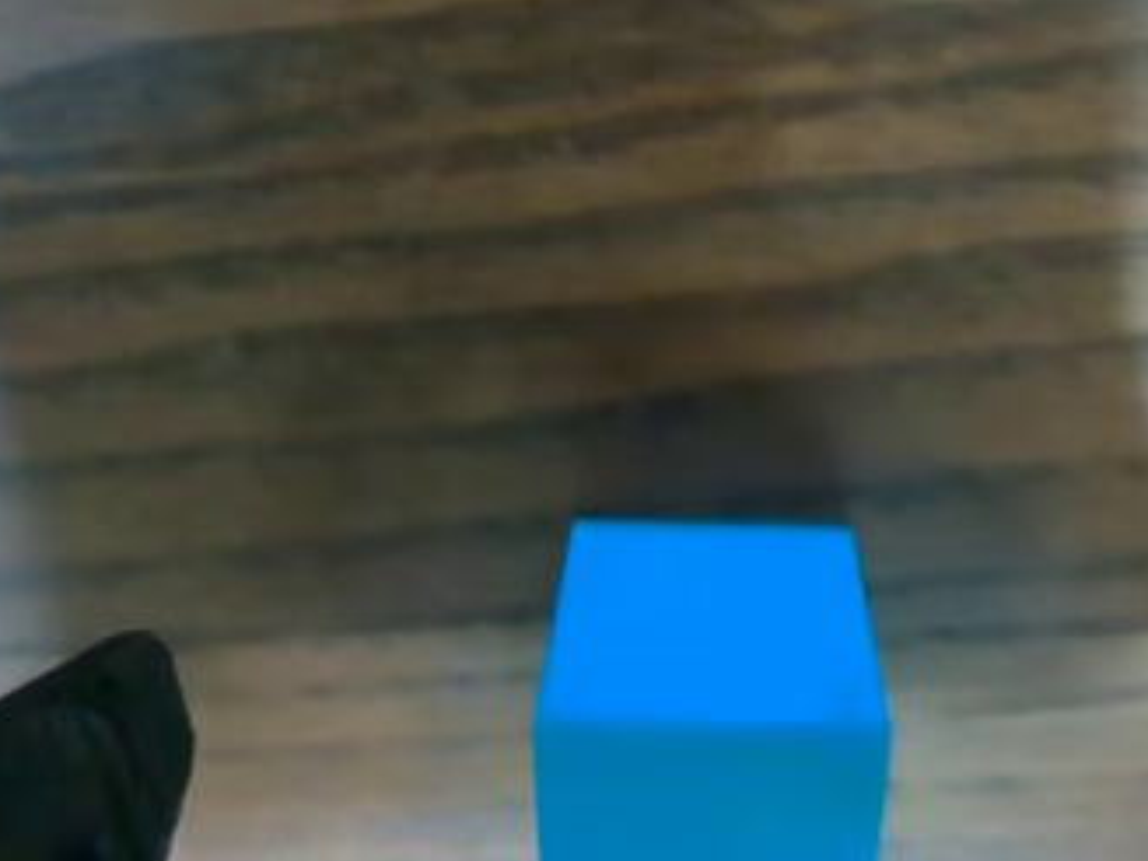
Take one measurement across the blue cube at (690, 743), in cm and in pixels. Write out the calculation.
Actual size ≈ 2.6 cm
Opposite edges: (533, 741), (890, 746)
Apparent size = √((890 − 533)² + (746 − 741)²) = 357 px
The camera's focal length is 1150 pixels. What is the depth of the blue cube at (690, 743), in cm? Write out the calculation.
Distance = focal length × actual size / apparent size = 1150 × 2.6 / 357 = 8.4 cm
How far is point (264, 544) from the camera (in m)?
0.10
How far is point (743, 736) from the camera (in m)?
0.08
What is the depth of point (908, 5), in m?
0.09
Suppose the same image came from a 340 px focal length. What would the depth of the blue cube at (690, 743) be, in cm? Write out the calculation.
Distance = focal length × actual size / apparent size = 340 × 2.6 / 357 = 2.5 cm
